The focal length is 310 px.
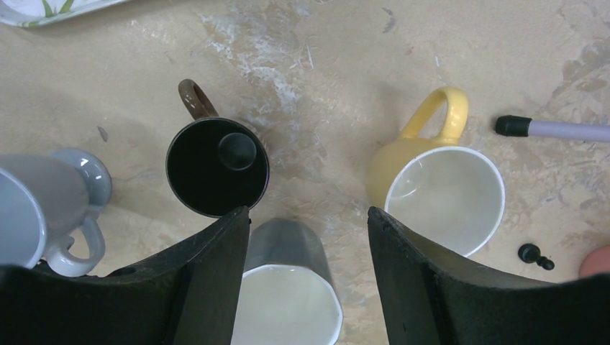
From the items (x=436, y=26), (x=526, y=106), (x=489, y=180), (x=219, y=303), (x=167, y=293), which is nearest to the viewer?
(x=167, y=293)

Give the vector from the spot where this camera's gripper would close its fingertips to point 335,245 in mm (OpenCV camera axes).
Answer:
(27, 43, 165)

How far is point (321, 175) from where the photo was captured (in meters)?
0.30

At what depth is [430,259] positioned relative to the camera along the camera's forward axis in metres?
0.08

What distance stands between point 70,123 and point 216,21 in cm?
15.7

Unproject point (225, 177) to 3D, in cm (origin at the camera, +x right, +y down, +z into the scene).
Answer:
(-7.3, 0.1, 26.8)

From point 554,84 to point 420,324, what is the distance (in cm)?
31.5

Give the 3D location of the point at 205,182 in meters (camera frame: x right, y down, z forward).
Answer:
(-0.080, 0.005, 0.238)

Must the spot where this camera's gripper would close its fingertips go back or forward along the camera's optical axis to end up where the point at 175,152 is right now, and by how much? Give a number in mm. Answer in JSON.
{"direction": "forward", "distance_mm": 53}

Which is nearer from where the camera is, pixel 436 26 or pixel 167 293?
pixel 167 293

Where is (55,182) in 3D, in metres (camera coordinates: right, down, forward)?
(-0.180, 0.004, 0.218)

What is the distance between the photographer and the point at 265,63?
27.1 cm

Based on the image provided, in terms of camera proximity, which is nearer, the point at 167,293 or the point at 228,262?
the point at 167,293

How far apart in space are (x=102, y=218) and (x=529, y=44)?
1.402 feet

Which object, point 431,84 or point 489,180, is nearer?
point 489,180

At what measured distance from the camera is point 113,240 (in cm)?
29.9

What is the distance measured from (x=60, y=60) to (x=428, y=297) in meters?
0.33

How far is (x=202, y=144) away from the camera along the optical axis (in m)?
0.24

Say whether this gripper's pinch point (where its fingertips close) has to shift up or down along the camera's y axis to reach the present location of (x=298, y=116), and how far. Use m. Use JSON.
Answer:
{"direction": "up", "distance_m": 0.080}

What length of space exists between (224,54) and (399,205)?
212 millimetres

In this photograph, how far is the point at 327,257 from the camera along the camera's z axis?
0.32m

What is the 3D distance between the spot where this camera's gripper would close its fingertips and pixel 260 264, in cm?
6.0

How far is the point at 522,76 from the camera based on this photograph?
28.6 centimetres

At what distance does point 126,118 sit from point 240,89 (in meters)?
0.10

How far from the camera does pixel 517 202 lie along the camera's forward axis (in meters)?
0.31

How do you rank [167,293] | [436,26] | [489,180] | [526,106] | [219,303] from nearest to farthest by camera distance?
1. [167,293]
2. [219,303]
3. [489,180]
4. [436,26]
5. [526,106]

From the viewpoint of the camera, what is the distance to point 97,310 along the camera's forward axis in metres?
0.05
